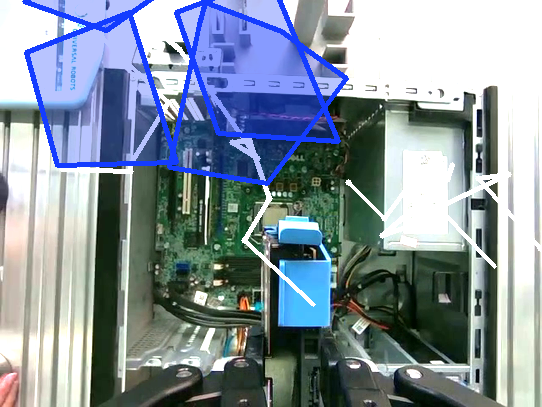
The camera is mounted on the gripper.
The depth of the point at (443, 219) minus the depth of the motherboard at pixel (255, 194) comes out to -13 cm.
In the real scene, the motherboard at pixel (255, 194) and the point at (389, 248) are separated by 20 cm, point to point.
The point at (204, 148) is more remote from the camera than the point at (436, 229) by 13 cm.
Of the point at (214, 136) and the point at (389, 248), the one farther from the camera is the point at (214, 136).
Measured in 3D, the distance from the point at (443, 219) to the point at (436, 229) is 1 cm.
